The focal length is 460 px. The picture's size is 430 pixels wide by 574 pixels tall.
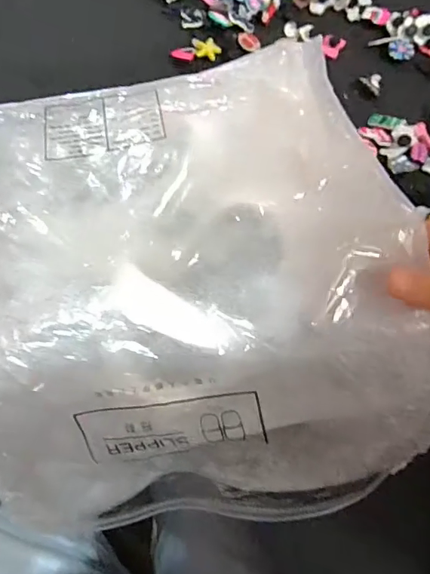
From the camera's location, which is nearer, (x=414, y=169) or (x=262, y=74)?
(x=262, y=74)

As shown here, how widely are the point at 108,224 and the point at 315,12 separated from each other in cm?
38.6

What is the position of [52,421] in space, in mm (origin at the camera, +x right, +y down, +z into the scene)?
(-111, 91, 300)

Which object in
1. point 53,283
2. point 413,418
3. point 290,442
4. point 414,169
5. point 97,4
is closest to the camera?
point 53,283

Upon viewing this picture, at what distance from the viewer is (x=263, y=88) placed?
331mm

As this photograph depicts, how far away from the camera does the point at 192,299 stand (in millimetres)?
259

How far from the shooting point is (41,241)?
27.2 centimetres

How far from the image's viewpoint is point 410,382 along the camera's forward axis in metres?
0.274

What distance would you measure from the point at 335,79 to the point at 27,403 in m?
0.413

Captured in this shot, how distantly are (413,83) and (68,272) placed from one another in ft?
1.310

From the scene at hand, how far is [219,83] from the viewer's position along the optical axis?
331 mm

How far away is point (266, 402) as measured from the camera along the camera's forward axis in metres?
0.281

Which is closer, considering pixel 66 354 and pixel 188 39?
pixel 66 354

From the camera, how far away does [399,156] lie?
44.5cm

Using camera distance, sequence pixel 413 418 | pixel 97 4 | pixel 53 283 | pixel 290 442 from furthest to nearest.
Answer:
1. pixel 97 4
2. pixel 290 442
3. pixel 413 418
4. pixel 53 283

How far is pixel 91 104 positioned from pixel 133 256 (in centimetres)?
13.0

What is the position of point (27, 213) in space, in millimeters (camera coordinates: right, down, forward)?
(-119, -46, 279)

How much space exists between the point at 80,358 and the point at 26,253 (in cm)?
7.2

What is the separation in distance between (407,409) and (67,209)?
234 mm

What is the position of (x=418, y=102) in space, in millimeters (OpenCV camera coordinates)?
(189, -175, 472)

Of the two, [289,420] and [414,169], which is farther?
[414,169]

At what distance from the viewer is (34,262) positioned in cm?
26.8

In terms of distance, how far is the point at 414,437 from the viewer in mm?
302
